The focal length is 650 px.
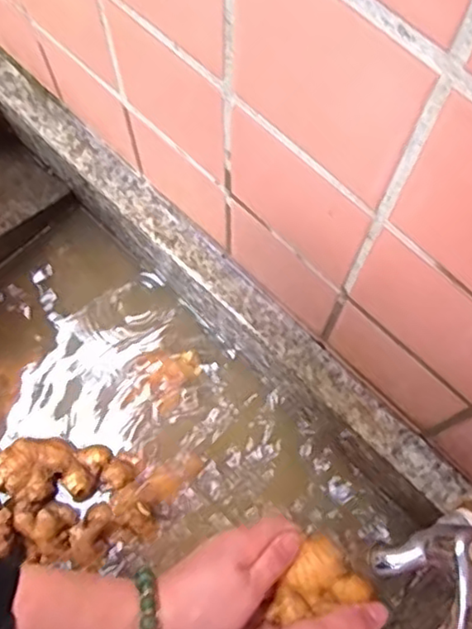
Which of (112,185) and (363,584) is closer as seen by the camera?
(363,584)

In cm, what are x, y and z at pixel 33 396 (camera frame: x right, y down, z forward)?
(-21.1, 8.5, 67.9)

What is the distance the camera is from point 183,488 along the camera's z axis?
644 mm

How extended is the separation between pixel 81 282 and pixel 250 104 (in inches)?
17.59

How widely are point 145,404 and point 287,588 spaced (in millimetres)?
276

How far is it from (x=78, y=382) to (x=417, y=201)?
48.4 cm

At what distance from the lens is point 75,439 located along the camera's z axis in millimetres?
656

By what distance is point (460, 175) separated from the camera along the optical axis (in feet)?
0.814

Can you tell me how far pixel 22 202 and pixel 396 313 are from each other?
475 millimetres

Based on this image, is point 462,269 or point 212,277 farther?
point 212,277

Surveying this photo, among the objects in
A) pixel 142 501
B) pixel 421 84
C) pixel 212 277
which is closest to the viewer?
pixel 421 84

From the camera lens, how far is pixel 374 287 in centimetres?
37.9

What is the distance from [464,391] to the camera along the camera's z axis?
380mm

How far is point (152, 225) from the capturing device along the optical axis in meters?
0.548

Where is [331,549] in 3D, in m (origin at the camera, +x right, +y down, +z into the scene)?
(0.067, 0.163, 0.451)

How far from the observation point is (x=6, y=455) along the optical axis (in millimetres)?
639

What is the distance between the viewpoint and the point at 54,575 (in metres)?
0.385

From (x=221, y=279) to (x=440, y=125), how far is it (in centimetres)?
31.6

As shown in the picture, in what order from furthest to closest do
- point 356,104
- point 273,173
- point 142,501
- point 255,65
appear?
point 142,501
point 273,173
point 255,65
point 356,104

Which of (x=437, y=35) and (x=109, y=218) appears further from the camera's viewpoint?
(x=109, y=218)

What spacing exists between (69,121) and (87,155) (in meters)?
0.039

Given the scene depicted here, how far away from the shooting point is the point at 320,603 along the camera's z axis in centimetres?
44.4

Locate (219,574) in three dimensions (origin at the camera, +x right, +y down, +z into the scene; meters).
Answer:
(-0.010, 0.165, 0.413)
